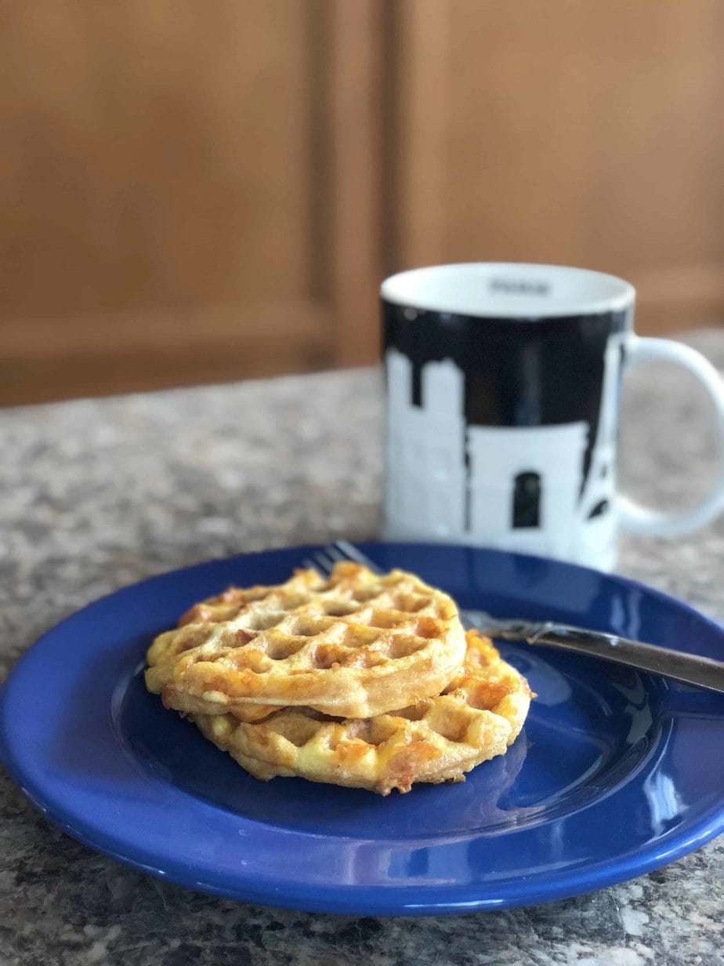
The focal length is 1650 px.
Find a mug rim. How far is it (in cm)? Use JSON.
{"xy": [507, 304], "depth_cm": 64.0}
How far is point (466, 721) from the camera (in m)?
0.45
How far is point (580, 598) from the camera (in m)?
0.55
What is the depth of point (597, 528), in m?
0.59
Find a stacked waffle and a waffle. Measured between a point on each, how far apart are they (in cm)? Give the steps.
Stacked waffle: pixel (340, 681), depth ≈ 44.9 cm
Waffle: pixel (388, 735), depth ≈ 44.8 cm
Gap in the image plane ≈ 2.0 cm
Depth gap = 44.9 - 44.8 = 0.1 cm
Total distance = sqrt(gap in the image plane^2 + depth gap^2) = sqrt(2.0^2 + 0.1^2) = 2.0 cm
